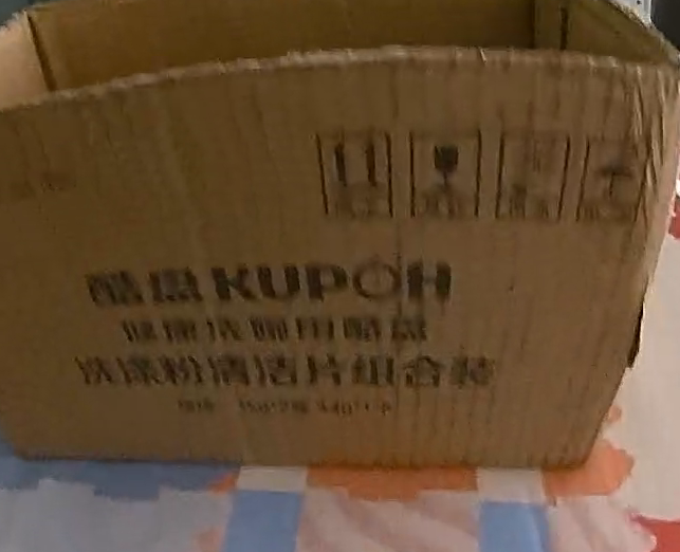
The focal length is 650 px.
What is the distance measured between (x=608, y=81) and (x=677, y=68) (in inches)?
0.97

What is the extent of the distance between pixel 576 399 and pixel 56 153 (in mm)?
169

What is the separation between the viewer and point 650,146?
146 millimetres

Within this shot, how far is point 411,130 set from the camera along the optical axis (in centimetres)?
14.8

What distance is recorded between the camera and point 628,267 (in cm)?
16.7

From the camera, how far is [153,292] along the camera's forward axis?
0.181 metres

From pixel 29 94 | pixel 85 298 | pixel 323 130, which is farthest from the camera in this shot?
pixel 29 94

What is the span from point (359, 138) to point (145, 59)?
172 millimetres

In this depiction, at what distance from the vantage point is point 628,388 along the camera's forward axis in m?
0.258

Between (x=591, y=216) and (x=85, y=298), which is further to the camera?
(x=85, y=298)

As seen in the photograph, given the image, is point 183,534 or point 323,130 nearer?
point 323,130

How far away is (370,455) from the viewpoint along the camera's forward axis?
22.4cm

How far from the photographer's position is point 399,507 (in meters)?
0.216

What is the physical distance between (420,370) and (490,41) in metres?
0.159

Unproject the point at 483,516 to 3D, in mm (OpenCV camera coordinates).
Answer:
(52, 80, 211)

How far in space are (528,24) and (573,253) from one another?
5.75 inches

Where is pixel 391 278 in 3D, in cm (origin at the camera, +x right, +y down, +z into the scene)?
(1.4, 0.1, 17.5)

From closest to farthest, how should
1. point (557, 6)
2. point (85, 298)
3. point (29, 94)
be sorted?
point (85, 298)
point (557, 6)
point (29, 94)

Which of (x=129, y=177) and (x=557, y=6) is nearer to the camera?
(x=129, y=177)

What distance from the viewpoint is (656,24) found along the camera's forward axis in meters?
2.978

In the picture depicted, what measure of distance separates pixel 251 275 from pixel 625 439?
162 millimetres

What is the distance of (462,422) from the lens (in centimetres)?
21.0

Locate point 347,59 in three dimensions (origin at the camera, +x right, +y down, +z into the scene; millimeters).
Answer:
(3, -48, 139)
